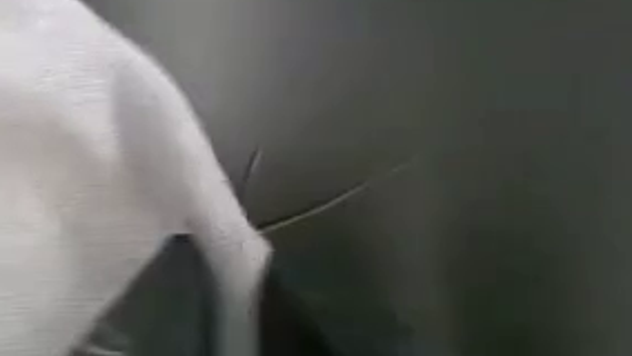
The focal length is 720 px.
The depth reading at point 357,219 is 13.7 centimetres.
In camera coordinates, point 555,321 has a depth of 13.8 centimetres.
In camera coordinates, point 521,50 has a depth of 14.2 centimetres.
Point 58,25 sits 12.4 centimetres from the camera.
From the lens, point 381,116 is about 13.9 centimetres away.
